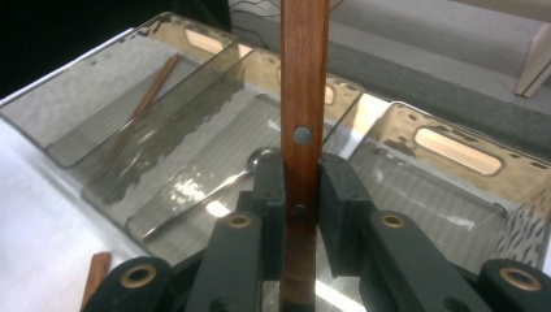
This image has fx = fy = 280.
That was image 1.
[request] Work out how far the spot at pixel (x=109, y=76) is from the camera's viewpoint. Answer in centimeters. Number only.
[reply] 41.1
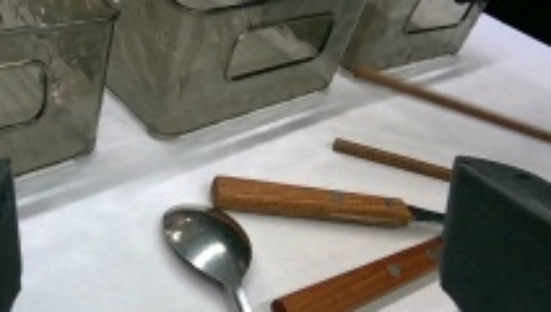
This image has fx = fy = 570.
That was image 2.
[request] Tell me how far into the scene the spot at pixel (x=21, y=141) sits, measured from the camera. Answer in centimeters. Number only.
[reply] 23.0
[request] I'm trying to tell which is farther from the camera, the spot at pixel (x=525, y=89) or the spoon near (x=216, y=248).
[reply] spot at pixel (x=525, y=89)
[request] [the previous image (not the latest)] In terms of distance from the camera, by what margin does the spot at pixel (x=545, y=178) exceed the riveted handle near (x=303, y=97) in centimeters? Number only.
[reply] 17.2
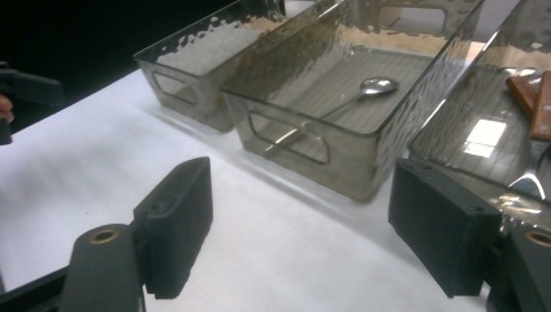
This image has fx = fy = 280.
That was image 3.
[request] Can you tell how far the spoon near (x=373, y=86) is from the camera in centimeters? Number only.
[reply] 33.7
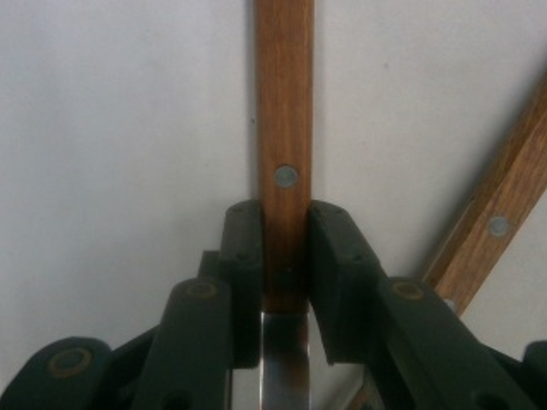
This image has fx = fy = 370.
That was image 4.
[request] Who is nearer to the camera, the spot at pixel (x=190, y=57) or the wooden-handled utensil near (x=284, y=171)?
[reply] wooden-handled utensil near (x=284, y=171)
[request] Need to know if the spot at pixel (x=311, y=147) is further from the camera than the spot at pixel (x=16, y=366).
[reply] no
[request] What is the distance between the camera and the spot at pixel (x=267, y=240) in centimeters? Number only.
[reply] 8.5
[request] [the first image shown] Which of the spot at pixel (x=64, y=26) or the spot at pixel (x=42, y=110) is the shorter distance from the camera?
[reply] spot at pixel (x=42, y=110)
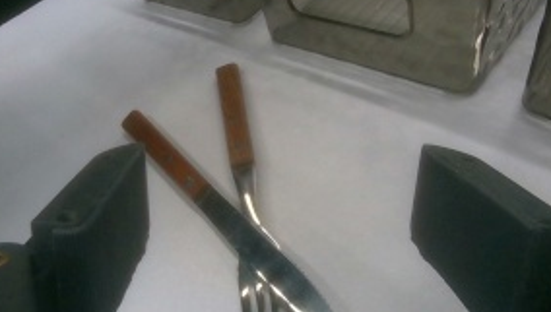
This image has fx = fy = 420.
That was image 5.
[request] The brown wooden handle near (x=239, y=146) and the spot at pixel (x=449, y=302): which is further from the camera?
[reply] brown wooden handle near (x=239, y=146)
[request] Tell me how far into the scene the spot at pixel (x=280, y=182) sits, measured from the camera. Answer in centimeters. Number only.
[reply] 22.9
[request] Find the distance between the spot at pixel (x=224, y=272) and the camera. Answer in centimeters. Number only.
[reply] 20.2
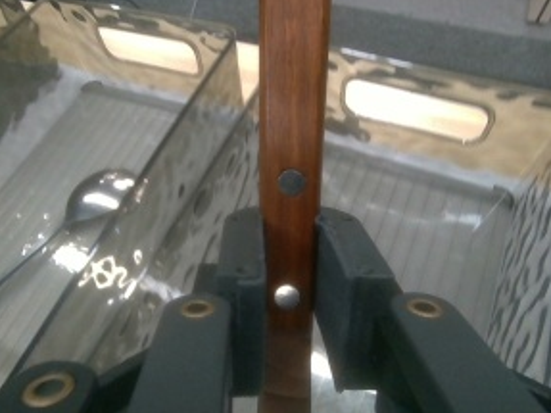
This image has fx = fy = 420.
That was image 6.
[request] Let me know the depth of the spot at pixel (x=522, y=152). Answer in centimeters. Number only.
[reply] 24.4
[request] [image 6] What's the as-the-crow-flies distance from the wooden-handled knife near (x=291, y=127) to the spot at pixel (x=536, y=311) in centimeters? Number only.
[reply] 14.8
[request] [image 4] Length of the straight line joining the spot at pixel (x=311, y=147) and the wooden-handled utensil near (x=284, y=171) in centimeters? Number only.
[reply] 0.8
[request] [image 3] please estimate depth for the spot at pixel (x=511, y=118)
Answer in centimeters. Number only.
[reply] 26.6
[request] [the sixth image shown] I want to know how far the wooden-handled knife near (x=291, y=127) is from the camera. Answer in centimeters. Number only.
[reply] 8.1
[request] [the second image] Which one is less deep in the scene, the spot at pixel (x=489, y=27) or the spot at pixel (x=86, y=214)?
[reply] spot at pixel (x=86, y=214)
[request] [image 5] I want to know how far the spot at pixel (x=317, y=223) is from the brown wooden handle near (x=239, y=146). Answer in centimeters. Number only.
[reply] 6.1
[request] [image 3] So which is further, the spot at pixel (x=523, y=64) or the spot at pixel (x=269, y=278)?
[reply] spot at pixel (x=523, y=64)
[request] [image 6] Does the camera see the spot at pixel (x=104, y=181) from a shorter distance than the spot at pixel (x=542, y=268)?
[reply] no
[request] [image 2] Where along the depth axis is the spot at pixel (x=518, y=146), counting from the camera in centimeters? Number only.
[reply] 41.0
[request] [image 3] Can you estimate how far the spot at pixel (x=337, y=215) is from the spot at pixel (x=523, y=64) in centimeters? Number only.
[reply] 28.4
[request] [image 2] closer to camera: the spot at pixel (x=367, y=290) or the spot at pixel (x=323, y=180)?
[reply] spot at pixel (x=367, y=290)
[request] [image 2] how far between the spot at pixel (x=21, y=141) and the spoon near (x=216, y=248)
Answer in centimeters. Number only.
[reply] 9.6
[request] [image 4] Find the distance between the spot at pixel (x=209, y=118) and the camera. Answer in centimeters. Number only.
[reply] 10.7
